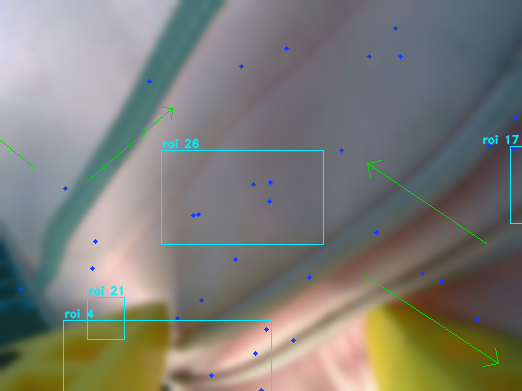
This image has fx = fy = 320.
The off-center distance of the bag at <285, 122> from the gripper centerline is 0.004 metres to the right.
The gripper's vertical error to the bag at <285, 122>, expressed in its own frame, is 0.055 metres up.
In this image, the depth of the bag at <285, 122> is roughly 0.075 metres.
